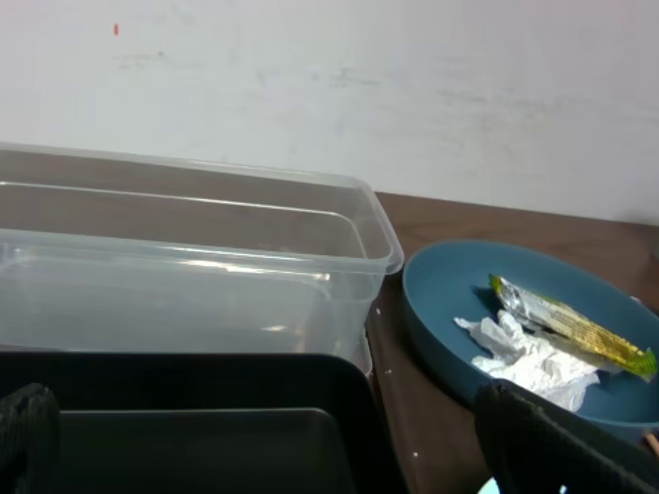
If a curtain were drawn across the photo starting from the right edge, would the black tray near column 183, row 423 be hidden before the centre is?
no
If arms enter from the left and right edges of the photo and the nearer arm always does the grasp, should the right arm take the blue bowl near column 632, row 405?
yes
